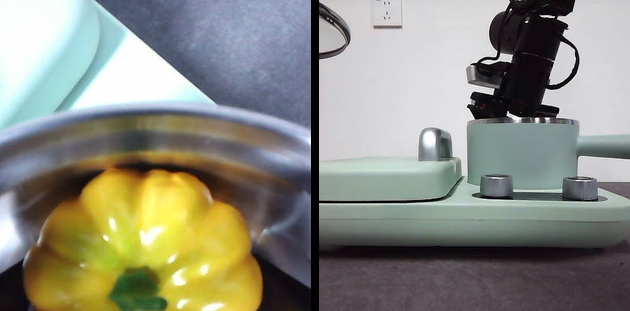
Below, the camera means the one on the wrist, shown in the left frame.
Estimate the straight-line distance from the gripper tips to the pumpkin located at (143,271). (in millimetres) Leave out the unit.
13
